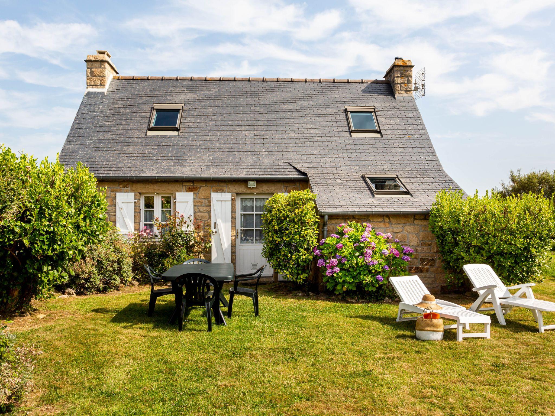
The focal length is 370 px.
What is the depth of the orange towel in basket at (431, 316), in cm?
478.5
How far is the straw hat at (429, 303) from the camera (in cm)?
505.1
